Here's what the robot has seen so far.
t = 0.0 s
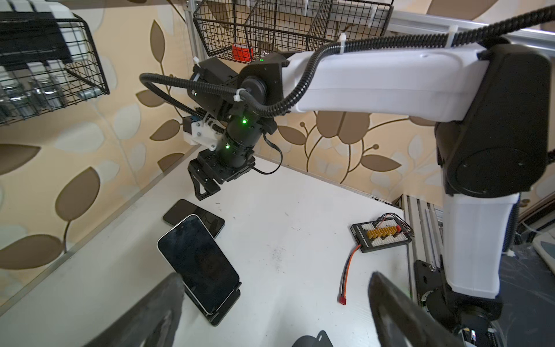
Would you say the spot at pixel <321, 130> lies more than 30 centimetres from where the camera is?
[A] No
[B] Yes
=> B
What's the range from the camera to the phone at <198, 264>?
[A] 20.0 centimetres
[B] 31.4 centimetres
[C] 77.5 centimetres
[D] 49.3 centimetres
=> B
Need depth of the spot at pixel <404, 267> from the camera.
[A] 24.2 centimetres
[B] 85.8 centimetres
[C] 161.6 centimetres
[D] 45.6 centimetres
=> D
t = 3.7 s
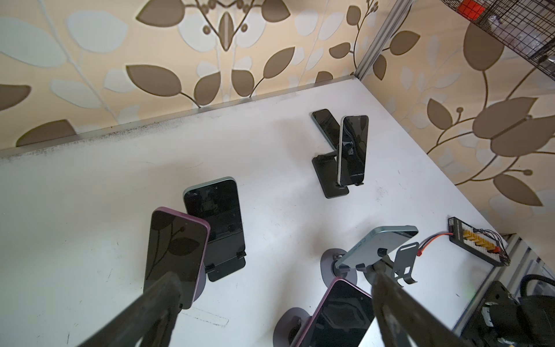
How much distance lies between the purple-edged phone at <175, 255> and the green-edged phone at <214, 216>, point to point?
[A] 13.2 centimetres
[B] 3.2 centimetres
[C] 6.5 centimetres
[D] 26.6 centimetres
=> C
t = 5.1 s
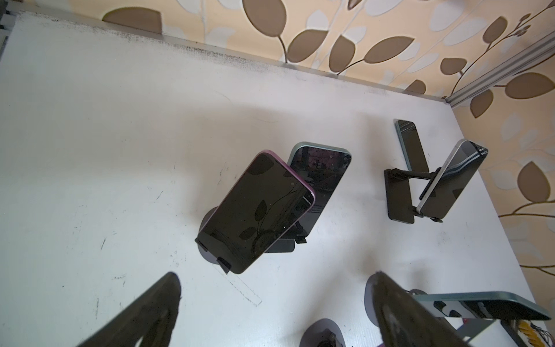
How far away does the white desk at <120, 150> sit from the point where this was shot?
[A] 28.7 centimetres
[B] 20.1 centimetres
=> A
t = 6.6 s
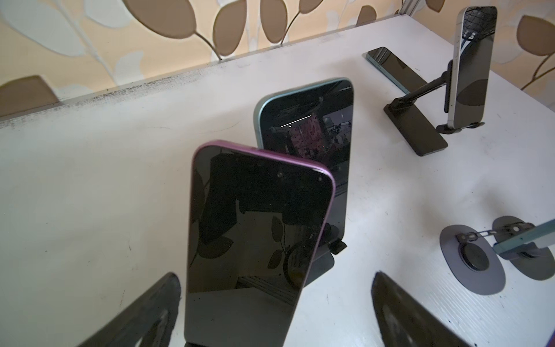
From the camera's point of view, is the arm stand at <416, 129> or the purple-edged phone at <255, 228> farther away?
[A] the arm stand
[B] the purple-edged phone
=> A
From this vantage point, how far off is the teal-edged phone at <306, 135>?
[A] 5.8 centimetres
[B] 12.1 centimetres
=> B
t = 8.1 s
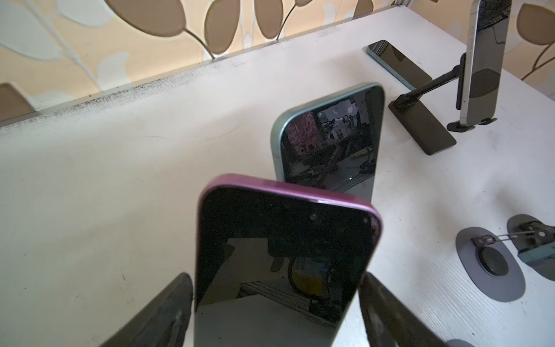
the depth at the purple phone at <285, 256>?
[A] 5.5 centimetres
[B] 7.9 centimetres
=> B
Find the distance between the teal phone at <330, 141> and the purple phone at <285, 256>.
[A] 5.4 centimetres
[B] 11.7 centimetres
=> A
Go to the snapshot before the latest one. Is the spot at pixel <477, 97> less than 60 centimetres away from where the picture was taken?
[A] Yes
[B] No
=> A
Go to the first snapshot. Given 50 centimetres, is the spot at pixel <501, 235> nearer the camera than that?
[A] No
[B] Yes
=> B
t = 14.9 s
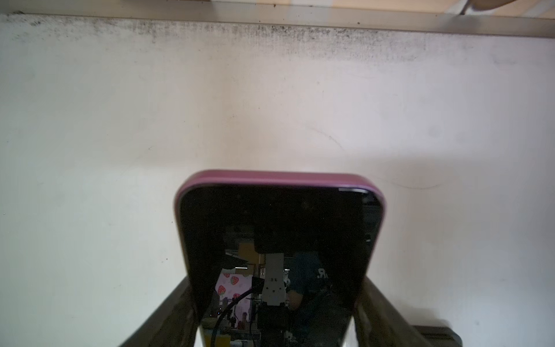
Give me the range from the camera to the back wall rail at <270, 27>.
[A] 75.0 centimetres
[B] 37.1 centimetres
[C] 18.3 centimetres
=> C
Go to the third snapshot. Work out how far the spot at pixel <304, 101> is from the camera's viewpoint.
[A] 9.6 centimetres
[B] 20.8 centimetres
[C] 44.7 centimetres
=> C
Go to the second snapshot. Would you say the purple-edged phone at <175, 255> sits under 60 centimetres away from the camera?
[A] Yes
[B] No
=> A
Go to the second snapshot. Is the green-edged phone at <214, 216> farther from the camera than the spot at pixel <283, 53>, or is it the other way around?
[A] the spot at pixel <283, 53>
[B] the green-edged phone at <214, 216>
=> A
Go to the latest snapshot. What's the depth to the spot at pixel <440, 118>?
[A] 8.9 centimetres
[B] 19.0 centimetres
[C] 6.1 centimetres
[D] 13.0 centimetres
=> B
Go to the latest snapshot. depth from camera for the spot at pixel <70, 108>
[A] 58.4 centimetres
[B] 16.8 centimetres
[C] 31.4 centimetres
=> B
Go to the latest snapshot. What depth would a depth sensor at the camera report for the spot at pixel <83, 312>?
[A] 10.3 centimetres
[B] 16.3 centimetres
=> B
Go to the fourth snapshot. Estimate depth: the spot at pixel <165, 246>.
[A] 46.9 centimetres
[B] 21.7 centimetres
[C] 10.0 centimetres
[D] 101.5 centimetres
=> B
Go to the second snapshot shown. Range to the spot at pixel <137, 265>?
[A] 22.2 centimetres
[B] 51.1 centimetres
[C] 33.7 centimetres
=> C
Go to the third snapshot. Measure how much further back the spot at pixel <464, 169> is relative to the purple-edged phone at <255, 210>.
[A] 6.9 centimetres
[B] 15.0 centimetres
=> B
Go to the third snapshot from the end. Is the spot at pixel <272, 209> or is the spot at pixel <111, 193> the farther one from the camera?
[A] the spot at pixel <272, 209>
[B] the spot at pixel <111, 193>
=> B
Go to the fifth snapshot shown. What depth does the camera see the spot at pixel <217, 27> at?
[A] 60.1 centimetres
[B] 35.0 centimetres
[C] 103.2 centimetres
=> B
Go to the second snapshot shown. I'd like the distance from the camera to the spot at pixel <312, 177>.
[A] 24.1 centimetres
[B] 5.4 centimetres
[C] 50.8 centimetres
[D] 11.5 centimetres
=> C
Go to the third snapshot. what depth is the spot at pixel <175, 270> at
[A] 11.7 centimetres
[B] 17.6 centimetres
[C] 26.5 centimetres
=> C
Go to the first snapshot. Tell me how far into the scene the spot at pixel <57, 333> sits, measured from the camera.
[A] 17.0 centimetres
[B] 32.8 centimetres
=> B
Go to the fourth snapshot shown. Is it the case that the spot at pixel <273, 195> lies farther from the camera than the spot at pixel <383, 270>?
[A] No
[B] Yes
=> A
